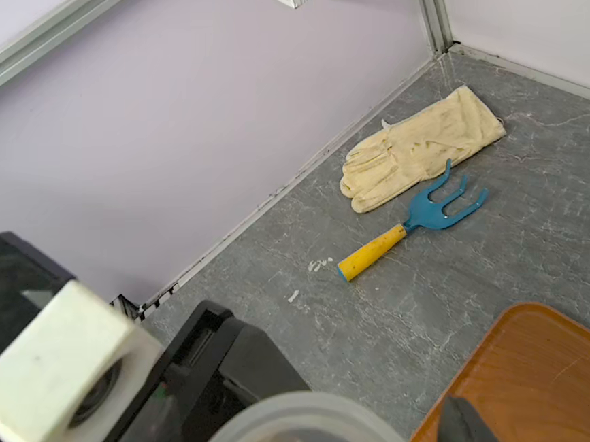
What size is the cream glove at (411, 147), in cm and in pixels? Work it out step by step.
Physical span ≈ 24.3 cm
Edge pixels: (340, 185), (487, 108)
Span in pixels = √((487 − 340)² + (185 − 108)²) = 166 px
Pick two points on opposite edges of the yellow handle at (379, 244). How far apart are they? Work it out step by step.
Physical span ≈ 9.9 cm
Edge pixels: (342, 273), (403, 227)
Span in pixels = √((403 − 342)² + (273 − 227)²) = 76 px
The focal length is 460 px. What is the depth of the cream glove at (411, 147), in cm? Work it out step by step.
Depth = focal length × physical span / span in pixels = 460 × 24.3 / 166 = 67.3 cm
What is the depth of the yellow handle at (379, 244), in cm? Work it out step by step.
Depth = focal length × physical span / span in pixels = 460 × 9.9 / 76 = 59.9 cm
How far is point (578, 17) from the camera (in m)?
0.609
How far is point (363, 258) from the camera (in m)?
0.601
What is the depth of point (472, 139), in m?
0.661
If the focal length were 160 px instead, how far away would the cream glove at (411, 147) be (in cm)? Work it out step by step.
Depth = focal length × physical span / span in pixels = 160 × 24.3 / 166 = 23.4 cm
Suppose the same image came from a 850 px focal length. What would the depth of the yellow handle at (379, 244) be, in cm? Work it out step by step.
Depth = focal length × physical span / span in pixels = 850 × 9.9 / 76 = 110.7 cm
